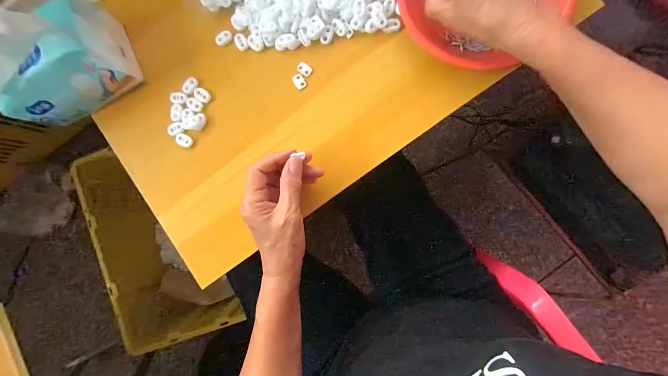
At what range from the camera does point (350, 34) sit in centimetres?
37.5

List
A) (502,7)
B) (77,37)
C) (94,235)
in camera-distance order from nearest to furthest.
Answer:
(502,7), (77,37), (94,235)

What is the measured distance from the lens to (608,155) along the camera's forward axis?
0.297 meters

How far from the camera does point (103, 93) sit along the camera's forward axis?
375 mm

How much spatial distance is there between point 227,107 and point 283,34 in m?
0.114

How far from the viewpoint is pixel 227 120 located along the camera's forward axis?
38.9 cm

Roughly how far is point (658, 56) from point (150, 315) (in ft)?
3.895

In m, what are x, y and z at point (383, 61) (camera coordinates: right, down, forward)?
(0.063, -0.161, 0.383)

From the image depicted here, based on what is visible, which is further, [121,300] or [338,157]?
[121,300]

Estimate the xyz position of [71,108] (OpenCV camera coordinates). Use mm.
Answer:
(-328, -100, 377)

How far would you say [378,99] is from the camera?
38.9 cm

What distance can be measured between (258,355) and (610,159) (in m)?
0.406

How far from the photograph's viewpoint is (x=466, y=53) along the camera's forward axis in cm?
36.4

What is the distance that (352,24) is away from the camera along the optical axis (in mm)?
371

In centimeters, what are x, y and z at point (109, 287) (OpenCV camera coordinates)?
(-51.3, 22.8, 68.9)

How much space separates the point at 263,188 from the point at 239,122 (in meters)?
0.122

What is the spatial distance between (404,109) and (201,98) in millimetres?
261

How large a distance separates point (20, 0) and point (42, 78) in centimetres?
7.6

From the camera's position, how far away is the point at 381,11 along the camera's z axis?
0.365 m

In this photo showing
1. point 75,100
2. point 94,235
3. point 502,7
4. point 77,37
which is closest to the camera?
point 502,7

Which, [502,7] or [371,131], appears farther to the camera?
[371,131]

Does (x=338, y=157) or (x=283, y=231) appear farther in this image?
(x=338, y=157)

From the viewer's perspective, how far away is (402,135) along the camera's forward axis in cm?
39.5
